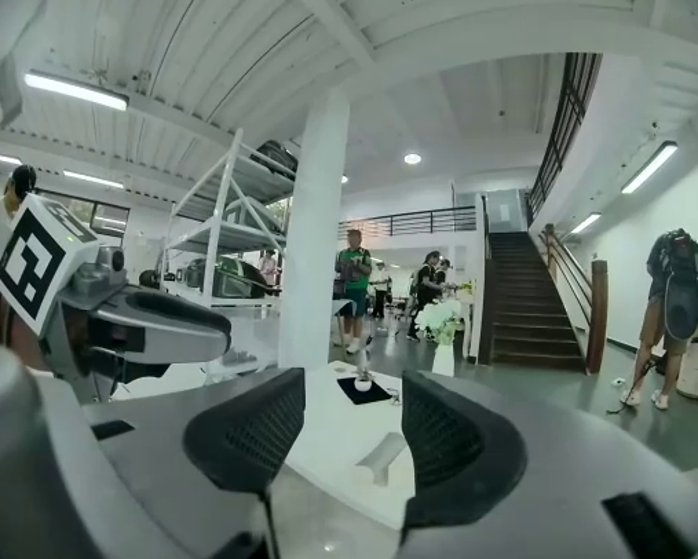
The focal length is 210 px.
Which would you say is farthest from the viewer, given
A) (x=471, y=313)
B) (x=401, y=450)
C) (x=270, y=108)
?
(x=471, y=313)

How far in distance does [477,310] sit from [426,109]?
171.72 inches

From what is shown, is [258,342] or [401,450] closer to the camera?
[401,450]

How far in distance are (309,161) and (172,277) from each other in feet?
7.98

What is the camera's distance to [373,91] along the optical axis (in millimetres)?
1267

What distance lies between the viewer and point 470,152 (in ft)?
15.87

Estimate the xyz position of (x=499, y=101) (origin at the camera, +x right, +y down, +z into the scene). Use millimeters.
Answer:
(3114, -3679, 2888)

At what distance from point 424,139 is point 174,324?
631.1 centimetres

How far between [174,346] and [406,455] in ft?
1.76

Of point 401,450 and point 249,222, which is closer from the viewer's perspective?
point 401,450

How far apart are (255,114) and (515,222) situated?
6402 millimetres

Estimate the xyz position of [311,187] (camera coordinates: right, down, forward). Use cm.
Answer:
(-23.7, -57.7, 123.9)

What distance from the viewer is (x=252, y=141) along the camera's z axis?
2005 millimetres

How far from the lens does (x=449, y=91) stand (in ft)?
9.93

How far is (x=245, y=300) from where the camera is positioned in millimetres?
1164

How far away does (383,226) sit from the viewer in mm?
7015

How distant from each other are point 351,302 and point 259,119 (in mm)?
2375

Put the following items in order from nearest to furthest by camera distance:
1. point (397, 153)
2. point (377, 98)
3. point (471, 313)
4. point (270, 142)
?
1. point (270, 142)
2. point (471, 313)
3. point (377, 98)
4. point (397, 153)

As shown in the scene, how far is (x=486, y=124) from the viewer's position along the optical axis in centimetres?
370.4

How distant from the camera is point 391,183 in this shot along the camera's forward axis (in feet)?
22.70

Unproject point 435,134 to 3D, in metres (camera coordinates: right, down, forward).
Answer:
(2.222, -3.719, 4.431)

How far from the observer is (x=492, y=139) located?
4.13 meters

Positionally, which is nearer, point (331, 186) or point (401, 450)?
point (401, 450)
